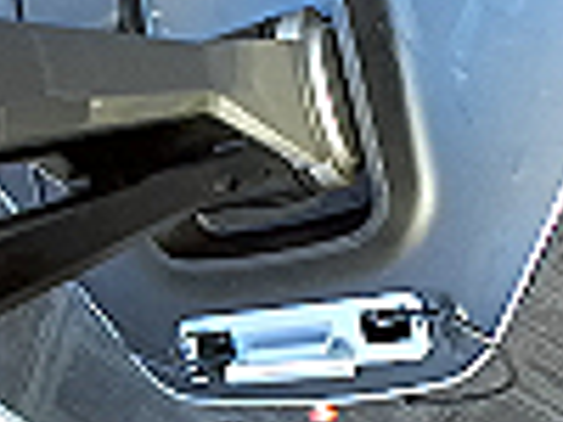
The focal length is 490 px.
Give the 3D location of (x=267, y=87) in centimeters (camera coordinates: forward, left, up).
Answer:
(27.0, 0.7, 6.8)

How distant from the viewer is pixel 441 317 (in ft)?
1.232

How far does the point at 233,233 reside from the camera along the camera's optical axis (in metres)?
0.469

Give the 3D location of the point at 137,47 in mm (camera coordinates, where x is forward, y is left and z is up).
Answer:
(189, 53, 61)

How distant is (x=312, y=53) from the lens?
309mm

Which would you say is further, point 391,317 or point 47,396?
point 47,396

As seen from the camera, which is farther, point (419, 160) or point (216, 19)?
point (216, 19)

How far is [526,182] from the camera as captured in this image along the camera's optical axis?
1.122ft

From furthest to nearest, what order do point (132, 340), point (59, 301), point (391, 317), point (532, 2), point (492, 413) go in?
1. point (59, 301)
2. point (492, 413)
3. point (132, 340)
4. point (391, 317)
5. point (532, 2)

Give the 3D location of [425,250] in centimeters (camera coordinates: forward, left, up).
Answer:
(37.5, -11.2, -3.1)

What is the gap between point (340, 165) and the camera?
0.338 m

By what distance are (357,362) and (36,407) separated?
2.762 feet

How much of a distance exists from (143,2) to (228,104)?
0.904 feet

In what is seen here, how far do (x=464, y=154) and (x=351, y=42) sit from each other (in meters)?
0.117

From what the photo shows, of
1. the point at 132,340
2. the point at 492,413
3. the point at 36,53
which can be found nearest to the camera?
the point at 36,53

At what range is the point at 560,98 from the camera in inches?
12.84

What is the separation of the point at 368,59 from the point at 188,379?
0.326 metres

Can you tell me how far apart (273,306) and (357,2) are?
0.254m

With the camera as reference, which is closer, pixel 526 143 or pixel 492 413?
pixel 526 143

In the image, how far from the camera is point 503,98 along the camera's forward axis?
33.9 cm

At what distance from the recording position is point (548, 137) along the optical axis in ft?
1.090

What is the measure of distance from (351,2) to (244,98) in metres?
0.164

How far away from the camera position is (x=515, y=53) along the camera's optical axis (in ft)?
1.091
